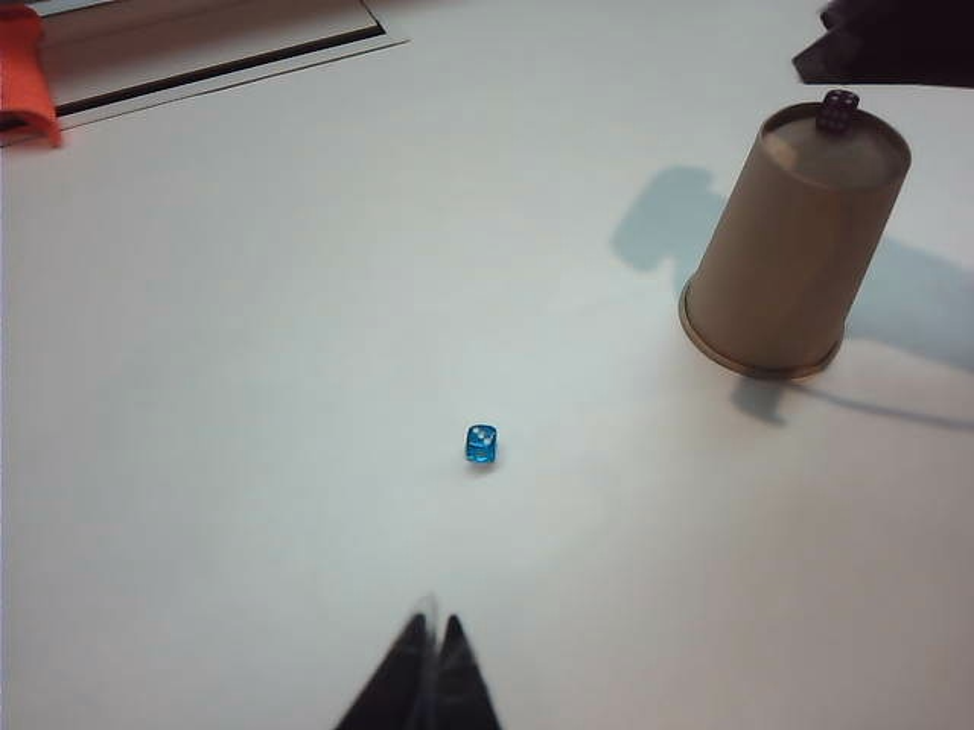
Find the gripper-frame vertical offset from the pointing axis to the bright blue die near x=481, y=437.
down 3.0 inches
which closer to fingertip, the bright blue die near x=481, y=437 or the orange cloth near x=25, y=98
the bright blue die
